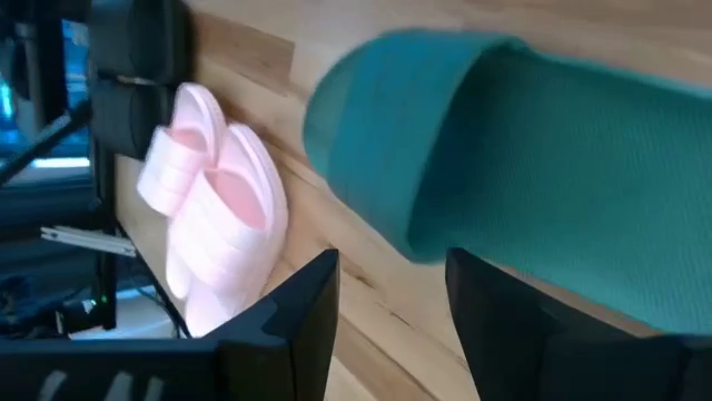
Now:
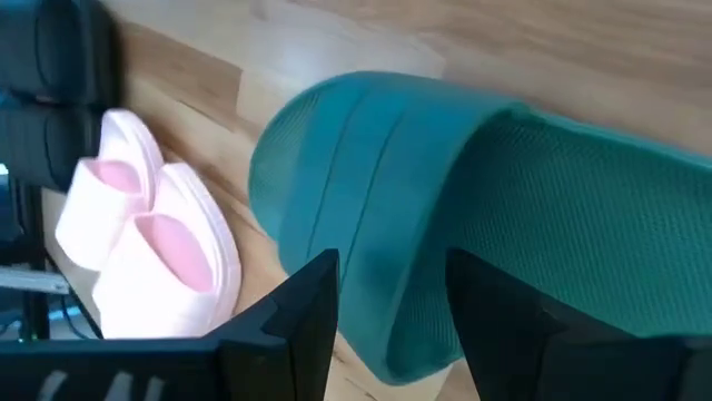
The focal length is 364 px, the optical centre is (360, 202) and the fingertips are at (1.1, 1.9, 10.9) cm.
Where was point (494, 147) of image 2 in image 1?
[496, 79]
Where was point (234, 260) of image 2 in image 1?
[283, 204]
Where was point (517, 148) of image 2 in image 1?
[517, 80]
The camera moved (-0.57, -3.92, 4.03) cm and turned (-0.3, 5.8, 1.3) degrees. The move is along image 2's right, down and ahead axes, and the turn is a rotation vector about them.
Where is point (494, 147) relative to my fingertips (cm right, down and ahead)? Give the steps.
Match in image 1: (496, 79)
Lens distortion: small
With the camera's turn undone = (496, 79) rotated by (0.3, -5.8, -1.3) degrees = (453, 78)
Shift in y = 78 − 147 = -69 px
Pixels from centre = 78 − 202 = -124 px
Depth = (focal length × move down − pixels from centre × move ahead) / shift = (364 × (-3.92) − (-124) × 4.03) / (-69) = (-1426.88 − (-499.72)) / (-69) = -927.16 / (-69) = 13.4 cm
Right of the camera = (x − centre x) × depth / focal length = (494 − 360) × 13.4 / 364 = 4.9 cm
Down from the camera = (y − centre y) × depth / focal length = (147 − 202) × 13.4 / 364 = -2.0 cm
From the fingertips = (right, down, depth) − fingertips = (4.9, -2.0, 13.4) − (1.1, 1.9, 10.9) = (3.8, -3.9, 2.5) cm
Between the fingers? no
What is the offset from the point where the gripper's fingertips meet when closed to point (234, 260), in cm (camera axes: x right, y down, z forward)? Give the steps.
Match in image 1: (283, 204)
Lens distortion: small
With the camera's turn undone = (283, 204) rotated by (0.3, -5.8, -1.3) degrees = (244, 204)
Shift in y = 204 − 260 = -56 px
Pixels from centre = 204 − 202 = 2 px
Depth = (focal length × move down − pixels from centre × move ahead) / shift = (364 × (-3.92) − 2 × 4.03) / (-56) = (-1426.88 − 8.06) / (-56) = -1434.94 / (-56) = 25.6 cm
Right of the camera = (x − centre x) × depth / focal length = (234 − 360) × 25.6 / 364 = -8.9 cm
Down from the camera = (y − centre y) × depth / focal length = (260 − 202) × 25.6 / 364 = 4.1 cm
From the fingertips = (right, down, depth) − fingertips = (-8.9, 4.1, 25.6) − (1.1, 1.9, 10.9) = (-10.0, 2.2, 14.7) cm
Between the fingers? no
